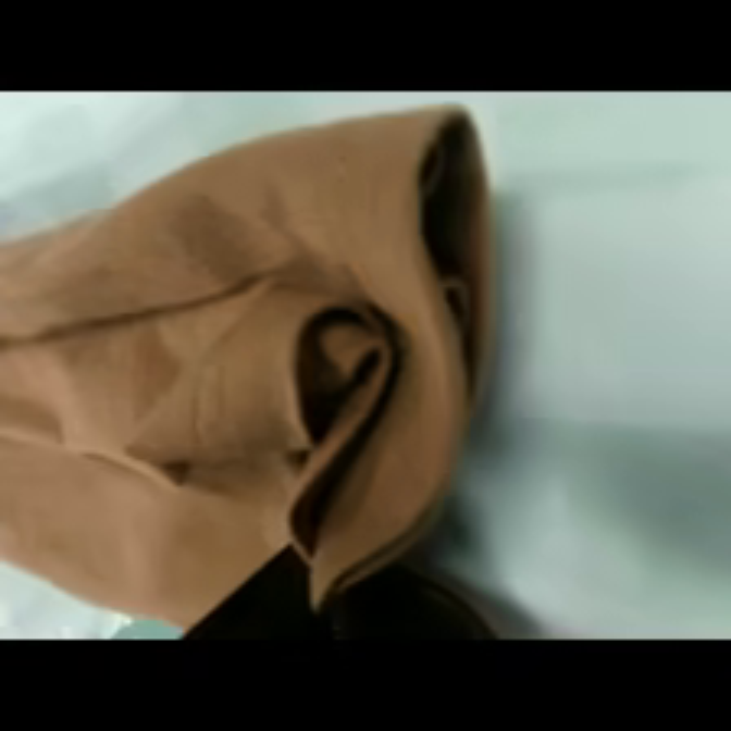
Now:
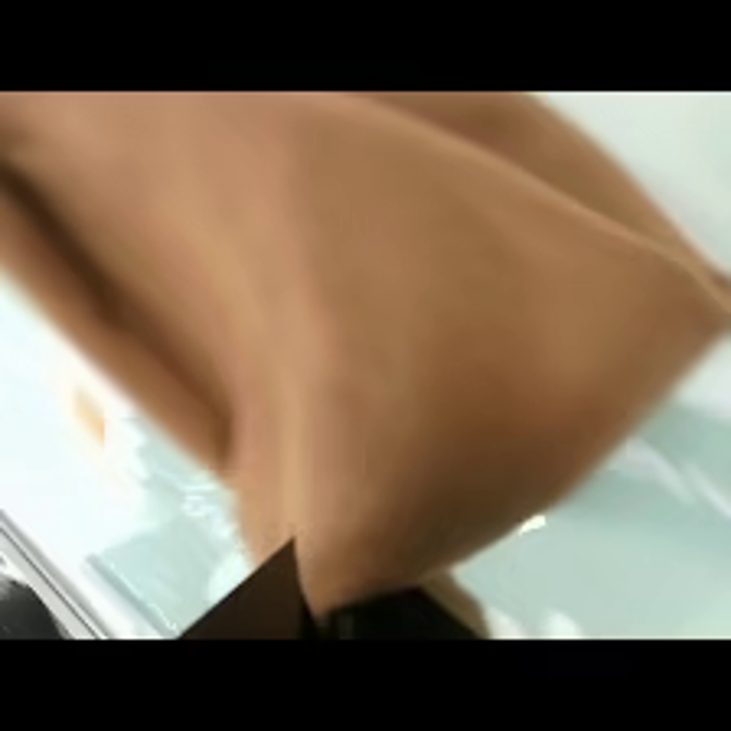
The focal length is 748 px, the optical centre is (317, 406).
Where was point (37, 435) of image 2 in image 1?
out of view
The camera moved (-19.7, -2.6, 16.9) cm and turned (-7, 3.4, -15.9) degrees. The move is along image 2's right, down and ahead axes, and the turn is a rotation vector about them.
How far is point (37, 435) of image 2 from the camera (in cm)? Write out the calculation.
In image 1: out of view, so can't triangulate
Depth ≈ 56.0 cm
